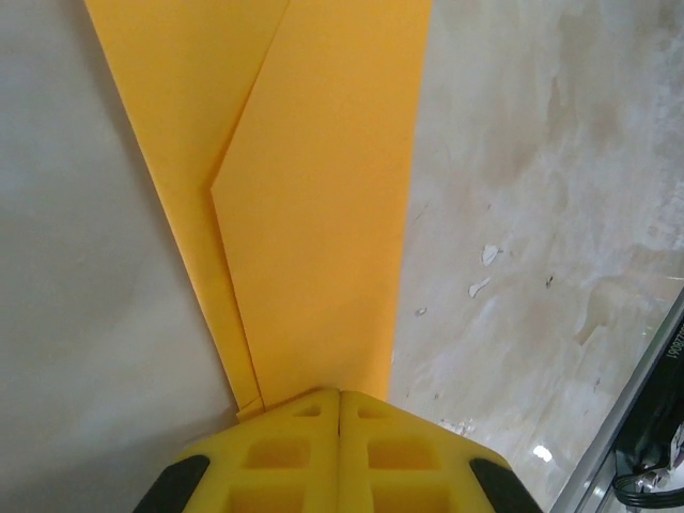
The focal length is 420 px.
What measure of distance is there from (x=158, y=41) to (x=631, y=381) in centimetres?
28.4

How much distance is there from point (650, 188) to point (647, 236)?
2.5 centimetres

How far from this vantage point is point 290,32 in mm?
73

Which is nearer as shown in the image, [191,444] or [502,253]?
[191,444]

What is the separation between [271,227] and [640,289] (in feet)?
0.746

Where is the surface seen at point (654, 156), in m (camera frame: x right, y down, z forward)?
(0.154, -0.050, 0.200)

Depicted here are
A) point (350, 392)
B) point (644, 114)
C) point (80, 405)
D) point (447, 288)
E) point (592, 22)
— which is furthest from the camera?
point (644, 114)

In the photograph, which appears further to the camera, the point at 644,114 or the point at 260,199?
the point at 644,114

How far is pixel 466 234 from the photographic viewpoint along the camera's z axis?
0.382 ft

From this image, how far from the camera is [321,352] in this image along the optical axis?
0.293 feet

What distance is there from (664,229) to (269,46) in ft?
0.821

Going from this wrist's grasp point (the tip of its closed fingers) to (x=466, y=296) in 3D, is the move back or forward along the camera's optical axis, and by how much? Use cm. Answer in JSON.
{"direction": "forward", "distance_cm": 2.8}

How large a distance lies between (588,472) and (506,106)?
0.203 metres

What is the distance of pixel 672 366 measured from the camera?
269mm

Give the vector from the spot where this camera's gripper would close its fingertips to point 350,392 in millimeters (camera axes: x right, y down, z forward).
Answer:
(2, -6, -5)

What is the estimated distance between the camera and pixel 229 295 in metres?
0.075

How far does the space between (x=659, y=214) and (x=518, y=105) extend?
0.156 metres

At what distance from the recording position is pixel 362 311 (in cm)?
9.5

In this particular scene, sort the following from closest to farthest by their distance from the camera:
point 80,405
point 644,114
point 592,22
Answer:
point 80,405 < point 592,22 < point 644,114

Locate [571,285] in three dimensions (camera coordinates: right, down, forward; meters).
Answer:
(0.093, 0.010, 0.165)

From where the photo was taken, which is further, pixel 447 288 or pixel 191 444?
pixel 447 288

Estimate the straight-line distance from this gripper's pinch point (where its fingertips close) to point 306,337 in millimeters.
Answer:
21

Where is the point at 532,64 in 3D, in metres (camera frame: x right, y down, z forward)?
(0.058, -0.058, 0.123)

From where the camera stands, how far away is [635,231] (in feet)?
0.661

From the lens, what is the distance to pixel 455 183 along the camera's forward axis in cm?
11.0

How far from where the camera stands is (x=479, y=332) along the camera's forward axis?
0.423ft

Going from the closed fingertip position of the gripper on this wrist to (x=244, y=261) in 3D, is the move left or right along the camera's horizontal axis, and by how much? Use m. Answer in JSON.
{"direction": "left", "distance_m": 0.017}
